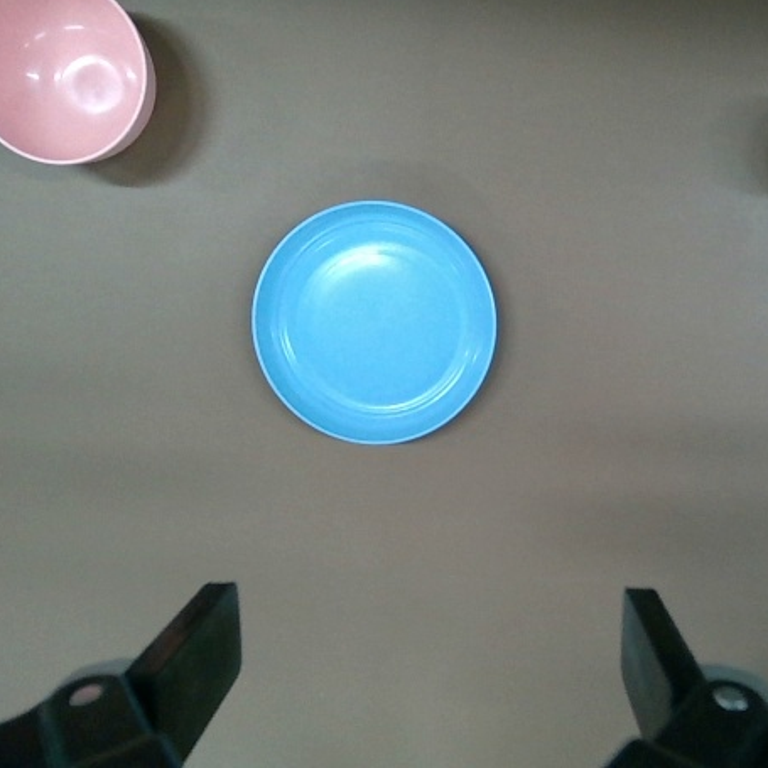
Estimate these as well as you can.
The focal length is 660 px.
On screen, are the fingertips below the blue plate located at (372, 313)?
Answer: Yes.
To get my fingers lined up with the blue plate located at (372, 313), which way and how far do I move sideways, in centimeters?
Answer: The arm's lateral step to align the jaws with the blue plate located at (372, 313) is 7.5cm left.
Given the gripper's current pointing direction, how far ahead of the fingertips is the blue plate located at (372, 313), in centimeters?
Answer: Measured along the approach axis, the fingertips are short of the blue plate located at (372, 313) by 39.1cm.
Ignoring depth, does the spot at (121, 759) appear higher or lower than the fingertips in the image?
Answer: The spot at (121, 759) is lower in the image.
